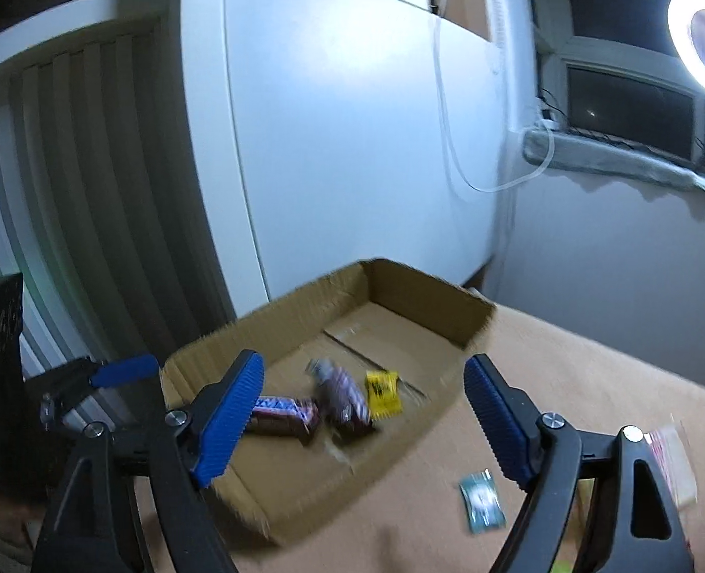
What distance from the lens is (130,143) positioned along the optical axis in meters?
0.244

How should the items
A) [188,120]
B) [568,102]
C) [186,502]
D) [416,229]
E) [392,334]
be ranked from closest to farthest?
[186,502] < [188,120] < [392,334] < [416,229] < [568,102]

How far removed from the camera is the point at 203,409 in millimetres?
78

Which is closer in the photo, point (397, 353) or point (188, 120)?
point (188, 120)

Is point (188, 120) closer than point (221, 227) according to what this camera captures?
Yes

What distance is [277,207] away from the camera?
0.271 meters

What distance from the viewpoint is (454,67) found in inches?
15.20

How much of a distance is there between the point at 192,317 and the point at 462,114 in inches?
20.49

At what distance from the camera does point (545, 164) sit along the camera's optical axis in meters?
0.543

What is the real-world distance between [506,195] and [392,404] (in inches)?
23.76

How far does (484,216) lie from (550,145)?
0.749ft

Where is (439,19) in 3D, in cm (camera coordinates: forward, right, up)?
(32.4, 12.8, 39.9)

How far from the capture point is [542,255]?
648mm

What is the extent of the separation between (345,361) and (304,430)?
9.3cm

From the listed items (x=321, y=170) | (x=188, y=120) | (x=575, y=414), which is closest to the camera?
(x=188, y=120)

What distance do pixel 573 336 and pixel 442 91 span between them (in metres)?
0.383

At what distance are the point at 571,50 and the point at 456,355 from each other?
4.615 feet

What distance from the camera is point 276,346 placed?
0.989 feet

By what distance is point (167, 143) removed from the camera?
26.0cm

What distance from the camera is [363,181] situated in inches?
13.40

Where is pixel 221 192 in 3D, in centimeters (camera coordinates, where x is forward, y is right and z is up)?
(22.1, -10.3, 7.2)

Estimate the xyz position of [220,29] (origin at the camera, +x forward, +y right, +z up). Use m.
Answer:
(0.161, -0.104, 0.195)

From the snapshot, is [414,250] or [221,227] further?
[414,250]
